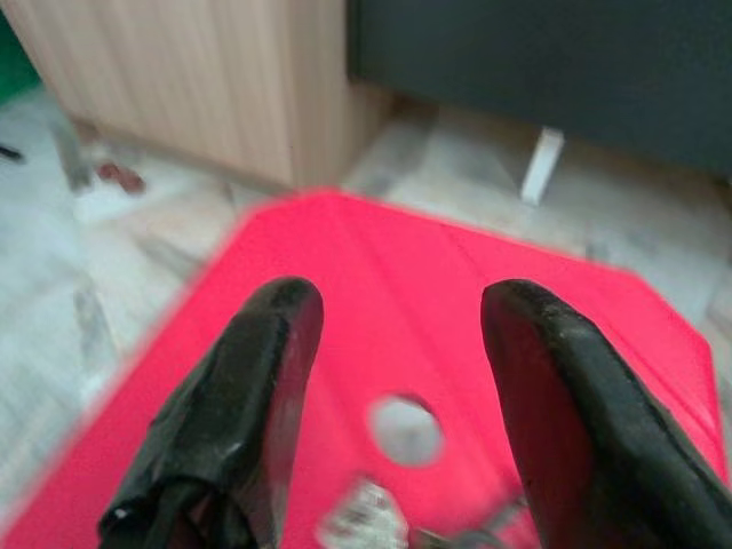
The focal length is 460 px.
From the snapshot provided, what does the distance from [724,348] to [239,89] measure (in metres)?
0.893

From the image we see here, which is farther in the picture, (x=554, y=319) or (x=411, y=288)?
(x=411, y=288)

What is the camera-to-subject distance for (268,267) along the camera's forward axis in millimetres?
262

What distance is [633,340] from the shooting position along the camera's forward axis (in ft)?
0.769

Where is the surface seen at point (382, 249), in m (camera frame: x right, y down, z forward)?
(0.010, -0.012, 0.269)

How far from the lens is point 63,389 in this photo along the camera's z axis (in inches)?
26.53

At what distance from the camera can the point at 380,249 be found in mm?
269

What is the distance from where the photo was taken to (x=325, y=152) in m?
0.838

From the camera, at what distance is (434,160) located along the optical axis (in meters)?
1.035

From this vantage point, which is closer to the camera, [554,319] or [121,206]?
[554,319]

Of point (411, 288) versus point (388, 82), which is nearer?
point (411, 288)

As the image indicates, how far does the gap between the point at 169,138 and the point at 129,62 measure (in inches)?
5.73

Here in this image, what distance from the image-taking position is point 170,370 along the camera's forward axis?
8.65 inches

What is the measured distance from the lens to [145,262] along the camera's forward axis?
823 millimetres

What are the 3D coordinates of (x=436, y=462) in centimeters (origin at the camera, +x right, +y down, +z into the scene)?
(2.9, 7.9, 18.9)

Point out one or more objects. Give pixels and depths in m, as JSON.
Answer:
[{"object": "keys", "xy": [367, 520], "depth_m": 0.173}]

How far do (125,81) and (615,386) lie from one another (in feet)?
3.088

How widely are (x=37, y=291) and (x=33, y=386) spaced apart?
7.31 inches
